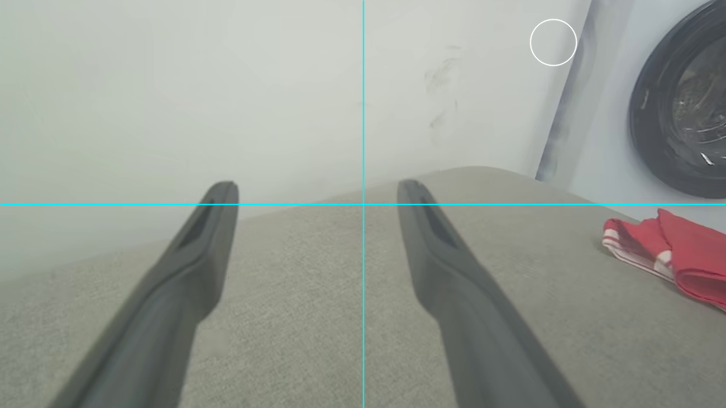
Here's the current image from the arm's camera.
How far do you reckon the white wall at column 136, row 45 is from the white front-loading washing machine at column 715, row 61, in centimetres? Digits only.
110.8
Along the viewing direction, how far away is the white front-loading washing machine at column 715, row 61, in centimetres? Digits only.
86.5
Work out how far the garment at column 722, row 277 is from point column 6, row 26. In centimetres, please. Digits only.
67.7
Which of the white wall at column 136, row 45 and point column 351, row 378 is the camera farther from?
white wall at column 136, row 45
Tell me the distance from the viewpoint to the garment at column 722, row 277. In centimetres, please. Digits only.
36.2
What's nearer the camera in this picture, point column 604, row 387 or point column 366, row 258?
point column 604, row 387
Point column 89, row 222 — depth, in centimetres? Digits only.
45.3
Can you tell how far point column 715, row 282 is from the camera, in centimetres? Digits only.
37.6
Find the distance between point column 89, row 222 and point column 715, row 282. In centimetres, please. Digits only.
63.5
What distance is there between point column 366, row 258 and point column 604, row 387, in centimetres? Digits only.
19.0
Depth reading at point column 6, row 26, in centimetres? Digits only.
33.1
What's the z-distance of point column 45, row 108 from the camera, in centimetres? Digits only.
37.8
